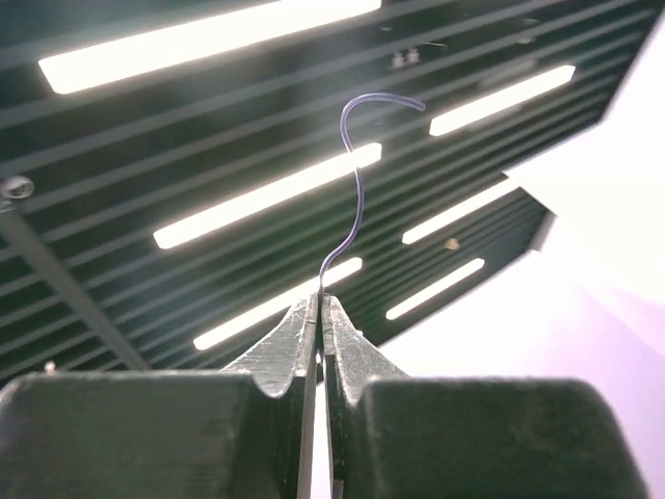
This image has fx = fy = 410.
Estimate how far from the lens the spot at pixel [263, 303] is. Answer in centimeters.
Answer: Around 248.5cm.
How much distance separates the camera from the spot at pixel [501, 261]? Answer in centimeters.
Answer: Somewhere near 425.2cm.
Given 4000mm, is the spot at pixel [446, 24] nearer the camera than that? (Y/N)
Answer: Y
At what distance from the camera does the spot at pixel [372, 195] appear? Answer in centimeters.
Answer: I'd say 237.7cm.
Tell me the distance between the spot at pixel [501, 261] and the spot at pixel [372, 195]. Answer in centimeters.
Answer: 248.3cm or so.
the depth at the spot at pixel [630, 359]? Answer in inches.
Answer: Roughly 31.6in.
